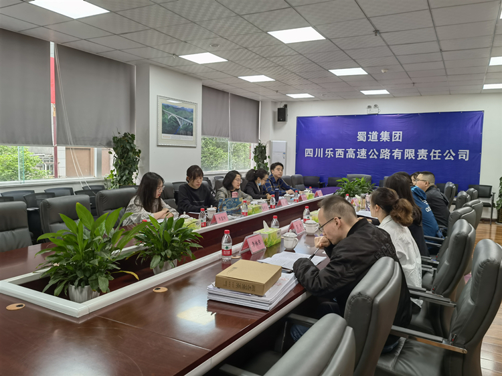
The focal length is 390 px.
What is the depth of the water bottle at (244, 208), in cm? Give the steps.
Edges: (244, 199), (244, 216)
Actual size ~ 16.4 cm
Size in the image = 216 - 199 = 17 px
Depth = focal length * actual size / size in the image = 390 * 16.4 / 17 = 376.2 cm
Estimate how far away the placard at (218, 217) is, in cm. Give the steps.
Edges: (210, 223), (228, 219)
Actual size ~ 17.5 cm
Size in the image = sqrt((228 - 210)**2 + (223 - 219)**2) = 18 px
Depth = focal length * actual size / size in the image = 390 * 17.5 / 18 = 379.2 cm
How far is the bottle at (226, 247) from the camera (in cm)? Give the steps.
Edges: (226, 229), (226, 261)
Actual size ~ 19.5 cm
Size in the image = 261 - 229 = 32 px
Depth = focal length * actual size / size in the image = 390 * 19.5 / 32 = 237.7 cm
